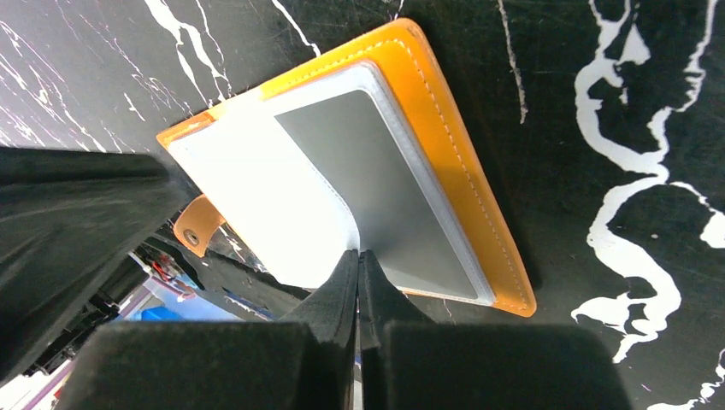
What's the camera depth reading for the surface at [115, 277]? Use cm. 40.0
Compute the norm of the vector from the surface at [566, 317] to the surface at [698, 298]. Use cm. 3.9
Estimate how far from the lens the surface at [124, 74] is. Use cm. 16.8
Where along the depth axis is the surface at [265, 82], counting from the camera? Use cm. 11.7
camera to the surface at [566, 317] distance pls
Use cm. 12.7
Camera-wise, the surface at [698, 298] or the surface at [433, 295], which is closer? surface at [698, 298]
